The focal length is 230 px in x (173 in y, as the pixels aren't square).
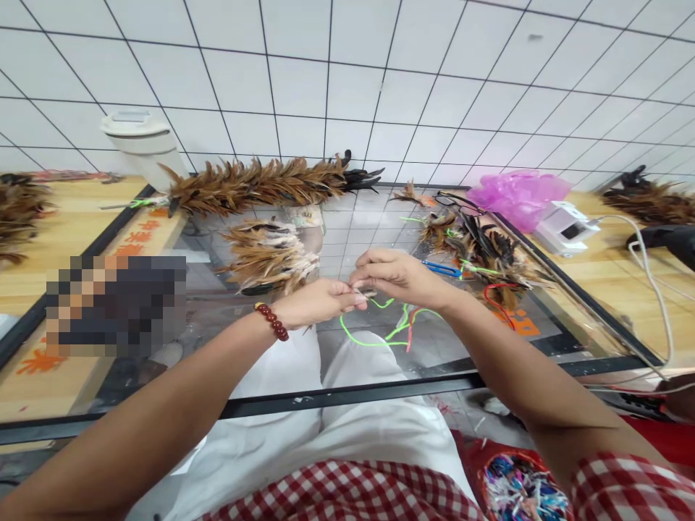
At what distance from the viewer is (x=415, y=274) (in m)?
0.249

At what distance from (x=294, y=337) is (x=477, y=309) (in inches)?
13.81

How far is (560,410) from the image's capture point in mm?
211

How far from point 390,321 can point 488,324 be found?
3.288 ft

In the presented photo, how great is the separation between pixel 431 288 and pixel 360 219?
55.8 cm

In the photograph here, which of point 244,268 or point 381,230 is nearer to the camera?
point 244,268

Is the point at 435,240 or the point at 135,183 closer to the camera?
the point at 435,240

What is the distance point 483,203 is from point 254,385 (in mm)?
720

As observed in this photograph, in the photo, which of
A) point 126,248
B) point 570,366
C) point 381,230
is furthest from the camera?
point 381,230

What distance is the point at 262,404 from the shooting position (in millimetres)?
228

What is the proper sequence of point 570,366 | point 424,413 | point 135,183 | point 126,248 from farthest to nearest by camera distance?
point 135,183 → point 424,413 → point 126,248 → point 570,366

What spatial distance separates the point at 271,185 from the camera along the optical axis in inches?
17.68

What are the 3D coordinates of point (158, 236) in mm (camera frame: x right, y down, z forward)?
(-323, -53, 388)

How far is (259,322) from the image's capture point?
217 mm

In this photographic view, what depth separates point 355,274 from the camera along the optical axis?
0.900ft

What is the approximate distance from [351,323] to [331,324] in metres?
0.094

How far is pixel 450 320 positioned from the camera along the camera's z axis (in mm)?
260

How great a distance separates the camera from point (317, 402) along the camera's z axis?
0.763ft

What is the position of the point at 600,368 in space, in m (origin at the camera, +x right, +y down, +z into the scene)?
(0.331, 0.188, 0.301)

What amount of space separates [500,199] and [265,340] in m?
0.608

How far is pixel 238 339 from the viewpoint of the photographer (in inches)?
8.03

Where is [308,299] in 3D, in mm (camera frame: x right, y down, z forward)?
(-43, 56, 248)
